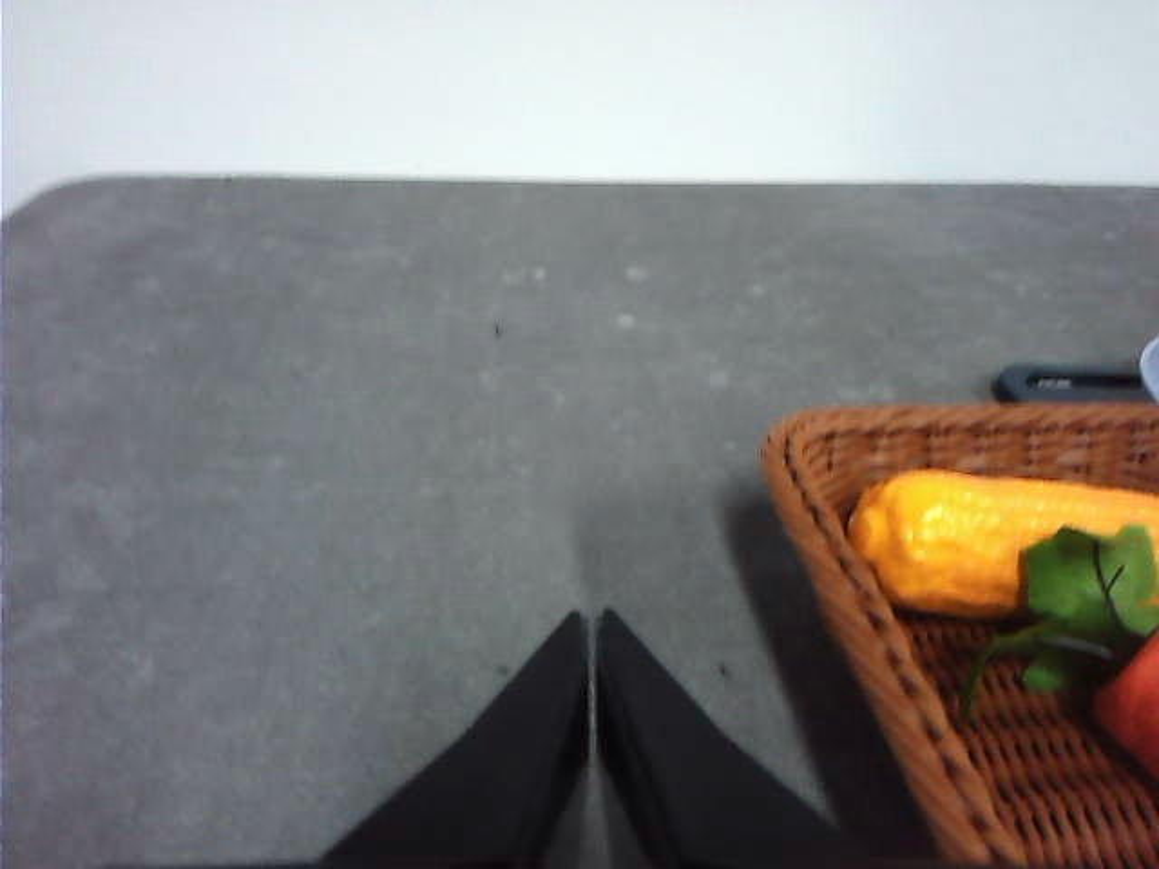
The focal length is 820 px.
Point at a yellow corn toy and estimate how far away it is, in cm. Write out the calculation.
Location: (944, 534)
Endpoints: (996, 615), (1008, 478)
Size in pixels = sqrt((1008 - 996)**2 + (615 - 478)**2) = 138 px
Actual size ~ 4.5 cm
Depth = focal length * actual size / size in pixels = 820 * 4.5 / 138 = 26.7 cm
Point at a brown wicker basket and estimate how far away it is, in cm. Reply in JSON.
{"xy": [1016, 786], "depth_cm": 23.6}
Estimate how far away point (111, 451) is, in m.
0.367
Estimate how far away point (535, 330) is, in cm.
48.8
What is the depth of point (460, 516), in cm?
34.4
